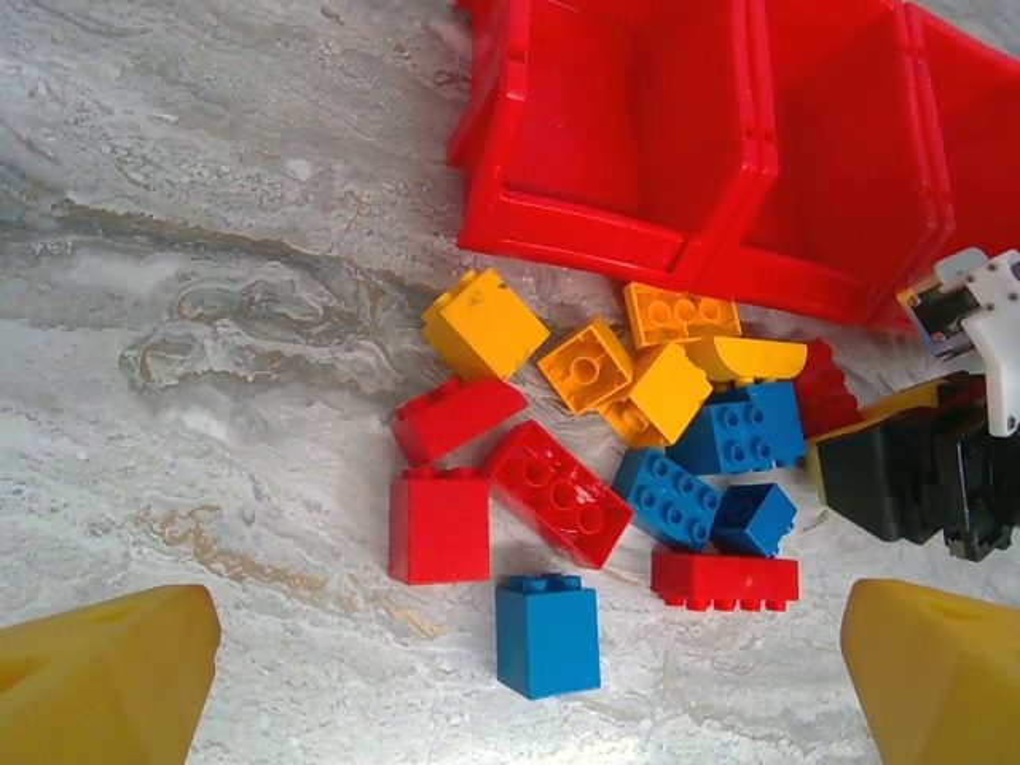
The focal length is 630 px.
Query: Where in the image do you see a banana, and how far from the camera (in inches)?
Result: I can't tell, because I don't see any banana.
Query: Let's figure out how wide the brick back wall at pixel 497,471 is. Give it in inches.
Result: I don't see any brick back wall in this image.
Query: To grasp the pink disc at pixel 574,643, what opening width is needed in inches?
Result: I can't answer that: there isn't a pink disc in the photo.
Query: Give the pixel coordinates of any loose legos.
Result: 638,462
